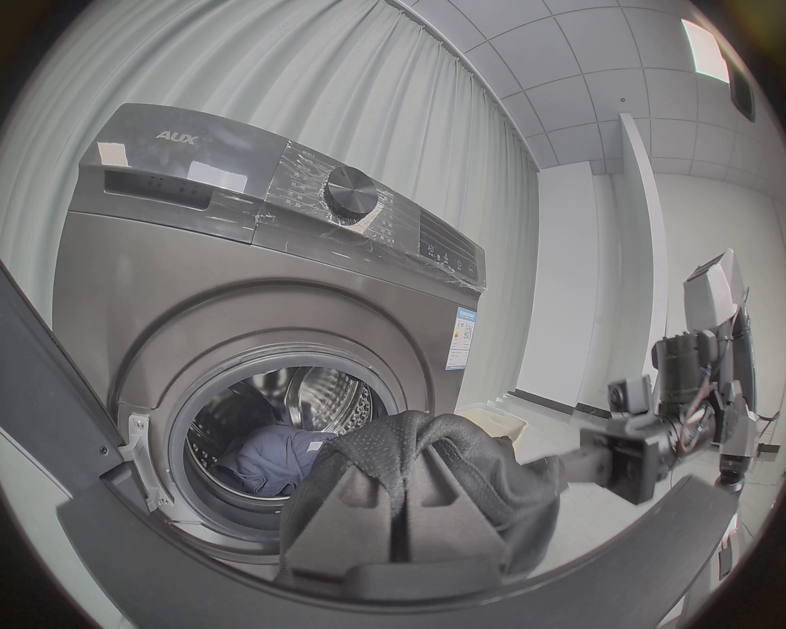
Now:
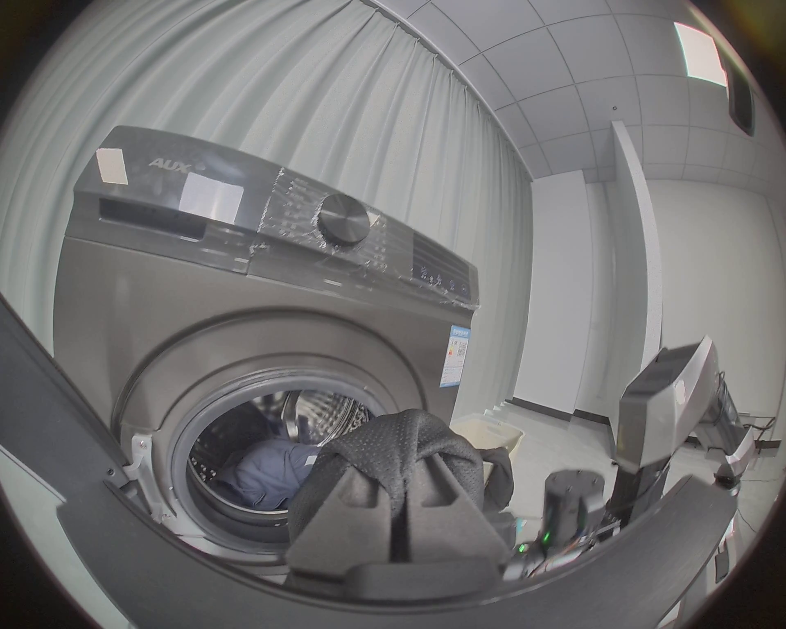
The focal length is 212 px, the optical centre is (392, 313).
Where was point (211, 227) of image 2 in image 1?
[217, 195]
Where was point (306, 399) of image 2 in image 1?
[309, 384]
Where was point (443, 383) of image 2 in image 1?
[449, 366]
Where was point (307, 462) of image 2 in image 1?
[310, 448]
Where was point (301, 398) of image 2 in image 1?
[304, 383]
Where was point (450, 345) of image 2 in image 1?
[457, 327]
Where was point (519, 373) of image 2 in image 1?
[522, 365]
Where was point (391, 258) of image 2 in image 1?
[398, 233]
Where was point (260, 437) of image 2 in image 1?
[262, 423]
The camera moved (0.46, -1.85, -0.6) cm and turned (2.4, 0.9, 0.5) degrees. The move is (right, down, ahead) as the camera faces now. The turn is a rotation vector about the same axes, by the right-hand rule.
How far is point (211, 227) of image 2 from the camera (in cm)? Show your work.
Match in image 1: (217, 195)
Lens distortion: too large to triangulate
Depth: about 14.5 cm
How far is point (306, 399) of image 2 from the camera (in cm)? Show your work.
Match in image 1: (309, 384)
Lens distortion: small
With the camera's turn undone = (309, 384) rotated by (-2.4, -0.9, -0.5) degrees = (305, 395)
Shift in y = 395 - 399 = -4 px, too small to triangulate
Depth: about 51.2 cm
